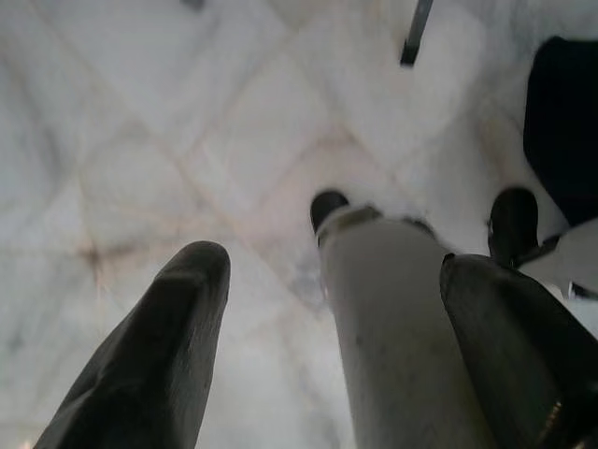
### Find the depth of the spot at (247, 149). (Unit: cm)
62.9 centimetres.

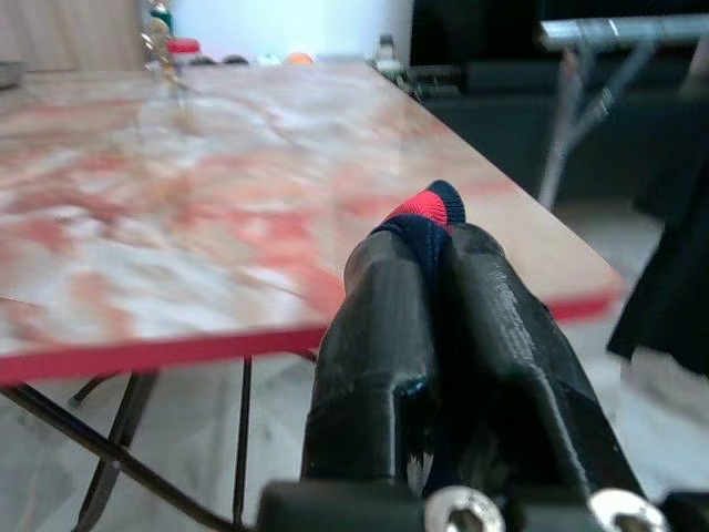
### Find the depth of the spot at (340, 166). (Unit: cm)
35.4 centimetres.

